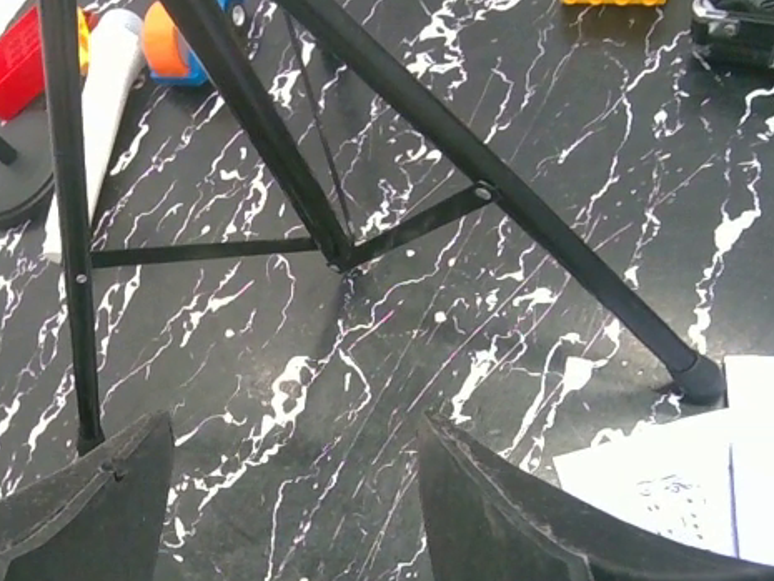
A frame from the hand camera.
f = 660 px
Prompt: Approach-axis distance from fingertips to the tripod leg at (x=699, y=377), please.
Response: approximately 9.8 cm

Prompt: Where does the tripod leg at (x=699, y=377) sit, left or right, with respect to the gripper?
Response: right

